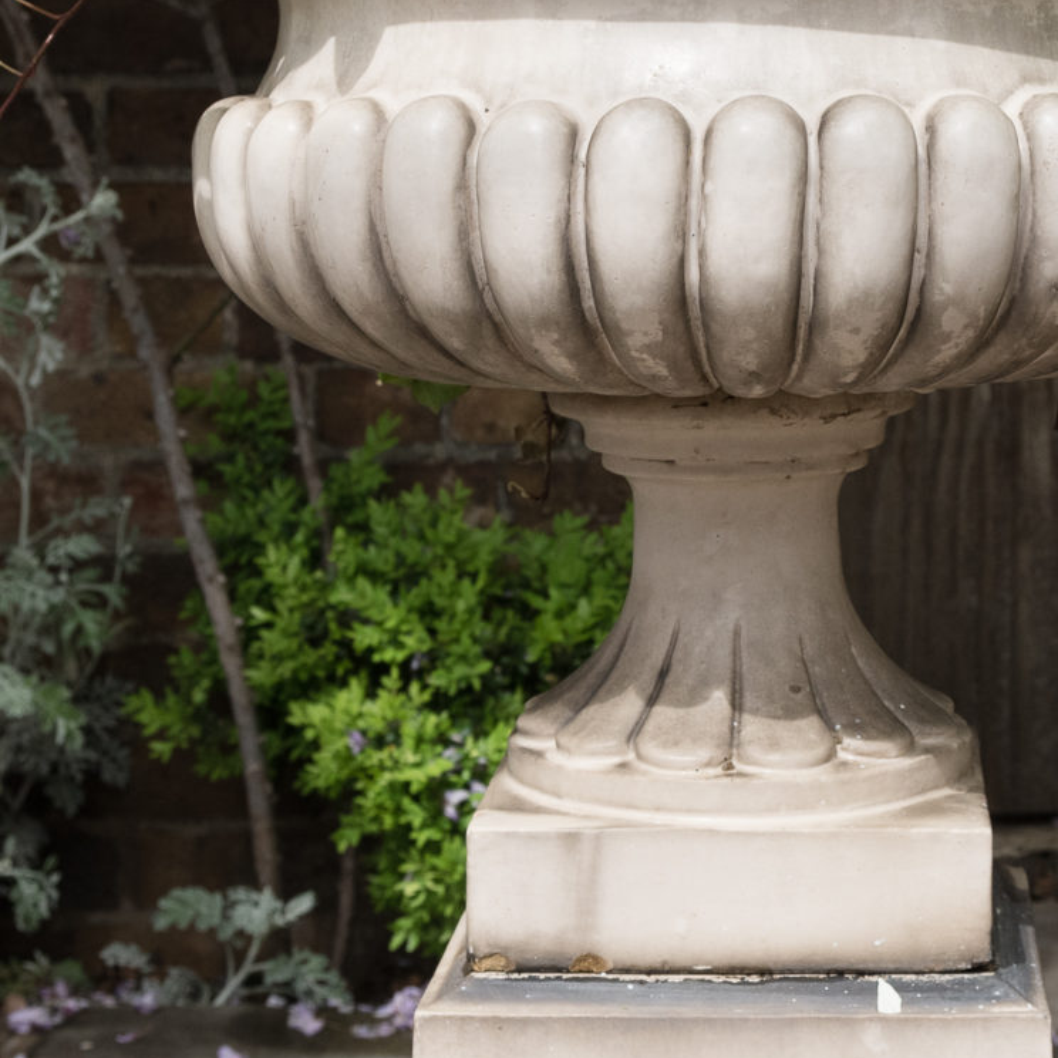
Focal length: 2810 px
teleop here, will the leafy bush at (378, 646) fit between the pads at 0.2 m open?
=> No.
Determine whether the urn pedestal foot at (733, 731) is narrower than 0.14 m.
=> No.
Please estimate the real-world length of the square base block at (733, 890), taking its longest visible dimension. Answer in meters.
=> Approximately 0.28 m.
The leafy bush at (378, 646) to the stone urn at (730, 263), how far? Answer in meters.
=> Approximately 0.81 m.
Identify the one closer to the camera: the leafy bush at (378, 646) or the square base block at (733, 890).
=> The square base block.
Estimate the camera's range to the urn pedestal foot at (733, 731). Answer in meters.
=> Approximately 1.57 m.
